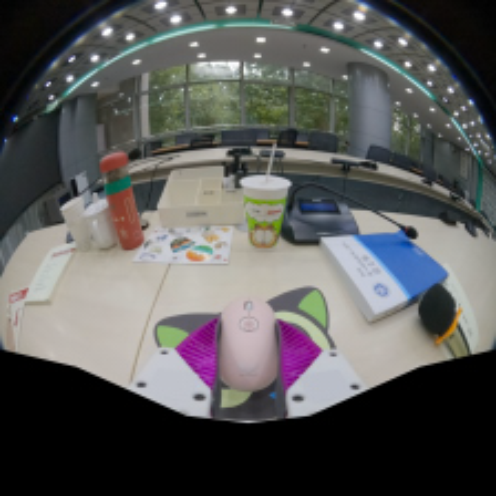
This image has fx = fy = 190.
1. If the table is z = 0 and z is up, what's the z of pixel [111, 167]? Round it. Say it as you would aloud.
nineteen centimetres
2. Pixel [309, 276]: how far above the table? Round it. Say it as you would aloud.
zero centimetres
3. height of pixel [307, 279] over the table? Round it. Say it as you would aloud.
zero centimetres
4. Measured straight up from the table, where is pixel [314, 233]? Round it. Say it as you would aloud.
two centimetres
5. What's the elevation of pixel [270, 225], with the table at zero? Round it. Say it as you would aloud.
six centimetres
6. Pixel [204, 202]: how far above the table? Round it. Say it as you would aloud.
five centimetres
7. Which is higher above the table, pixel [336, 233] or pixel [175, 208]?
pixel [175, 208]
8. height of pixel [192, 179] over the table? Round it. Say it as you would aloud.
ten centimetres
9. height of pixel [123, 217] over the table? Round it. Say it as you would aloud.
eight centimetres
